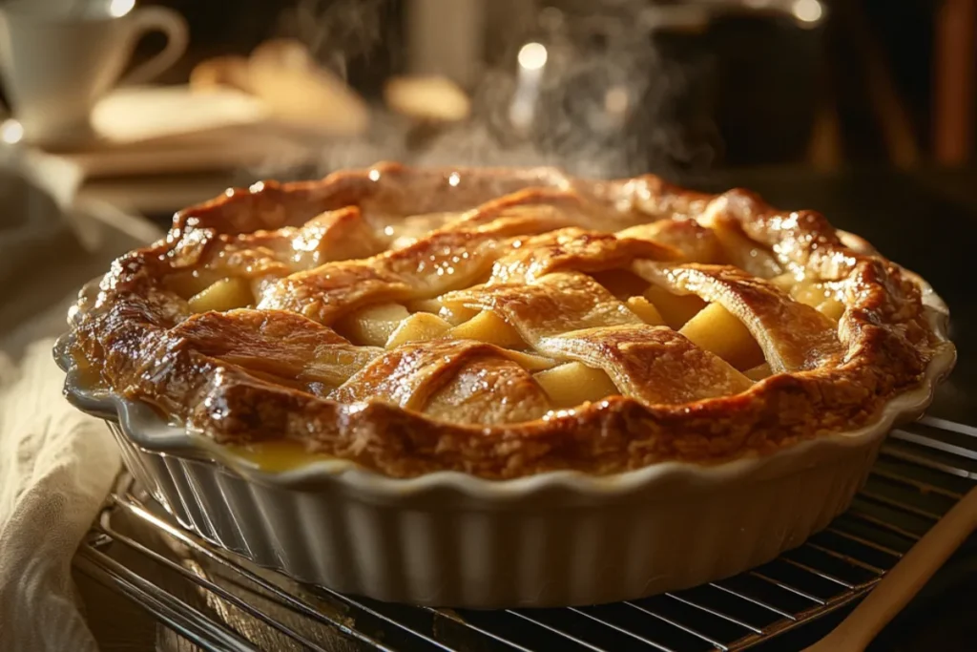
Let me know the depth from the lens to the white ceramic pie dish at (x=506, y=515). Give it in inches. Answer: ~18.9 inches.
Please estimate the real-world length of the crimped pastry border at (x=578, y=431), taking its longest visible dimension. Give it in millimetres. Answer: ~261 millimetres.
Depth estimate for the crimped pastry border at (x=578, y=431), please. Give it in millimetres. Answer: ~477 millimetres.
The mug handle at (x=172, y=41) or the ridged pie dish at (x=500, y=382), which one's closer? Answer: The ridged pie dish.
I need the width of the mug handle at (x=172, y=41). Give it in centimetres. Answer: ~3.3 centimetres.
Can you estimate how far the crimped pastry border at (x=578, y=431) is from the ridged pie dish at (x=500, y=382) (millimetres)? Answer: ~33 millimetres.
